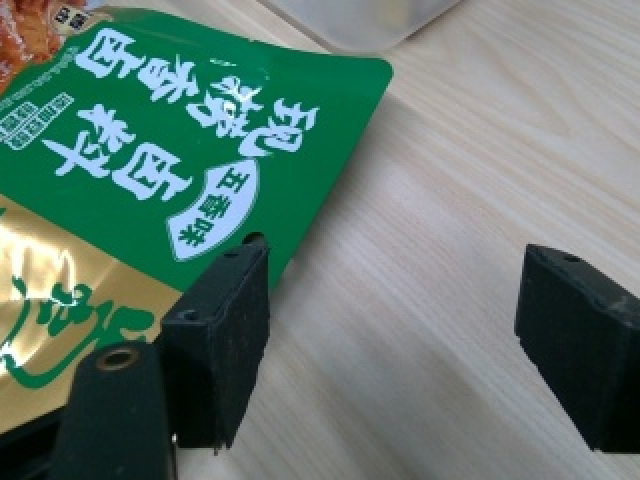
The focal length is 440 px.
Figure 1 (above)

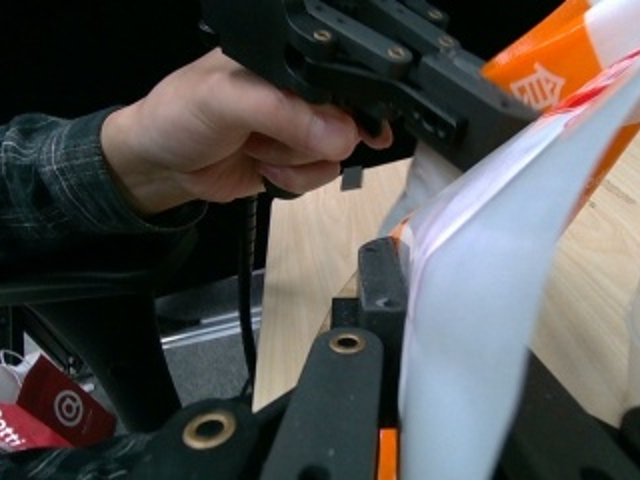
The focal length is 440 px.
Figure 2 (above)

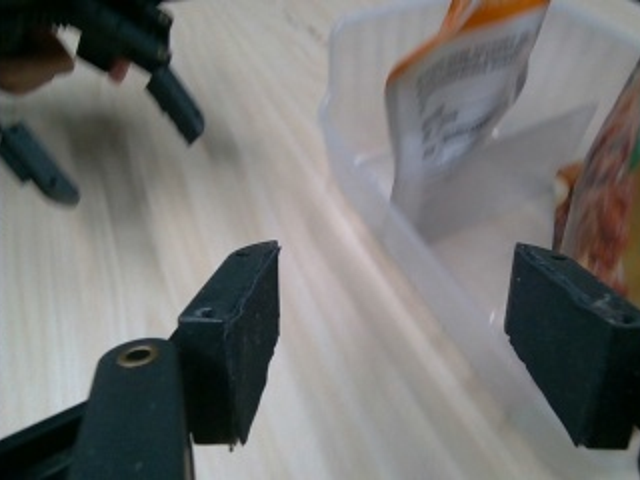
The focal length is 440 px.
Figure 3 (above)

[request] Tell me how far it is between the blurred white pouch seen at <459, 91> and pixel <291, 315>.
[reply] approx. 13.2 cm
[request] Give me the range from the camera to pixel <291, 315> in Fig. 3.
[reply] approx. 22.3 cm
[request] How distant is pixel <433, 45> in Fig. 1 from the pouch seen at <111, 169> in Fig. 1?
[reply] approx. 14.1 cm
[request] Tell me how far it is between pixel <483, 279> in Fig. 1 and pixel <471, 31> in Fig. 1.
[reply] approx. 12.3 cm
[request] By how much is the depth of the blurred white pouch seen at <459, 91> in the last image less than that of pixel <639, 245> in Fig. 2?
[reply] 10.2 cm
